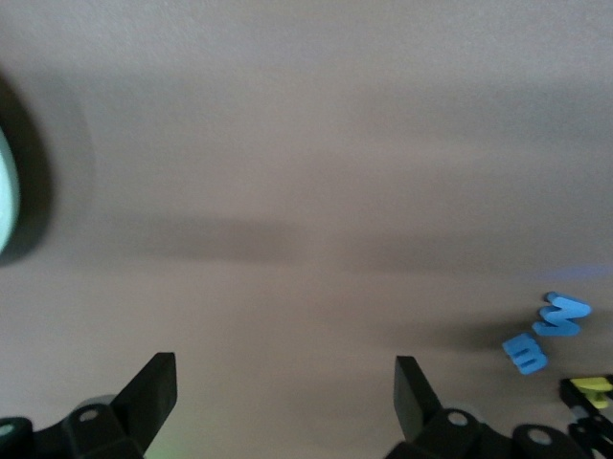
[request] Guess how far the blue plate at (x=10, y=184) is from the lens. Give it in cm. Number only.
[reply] 24.6
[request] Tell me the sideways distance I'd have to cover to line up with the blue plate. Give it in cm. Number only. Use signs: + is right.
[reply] -19.0
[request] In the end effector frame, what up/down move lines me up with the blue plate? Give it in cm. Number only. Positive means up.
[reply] 8.8
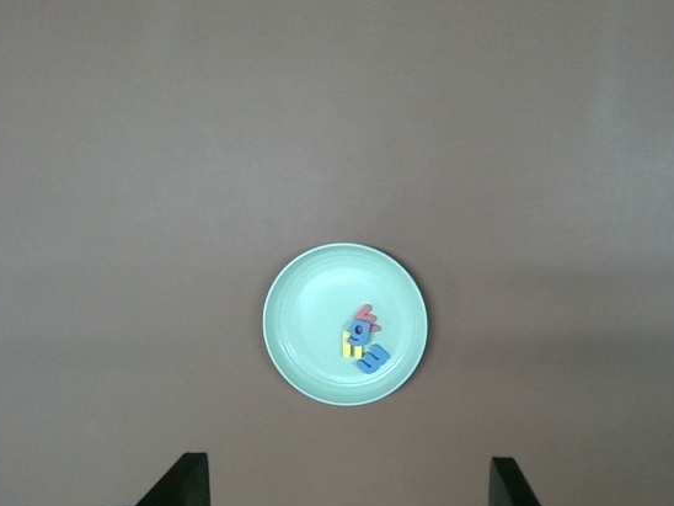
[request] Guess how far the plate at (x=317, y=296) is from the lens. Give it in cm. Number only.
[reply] 59.4
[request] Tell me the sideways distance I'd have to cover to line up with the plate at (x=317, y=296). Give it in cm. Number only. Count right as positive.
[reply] -6.8
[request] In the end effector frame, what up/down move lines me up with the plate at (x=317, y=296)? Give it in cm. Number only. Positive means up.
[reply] 3.0
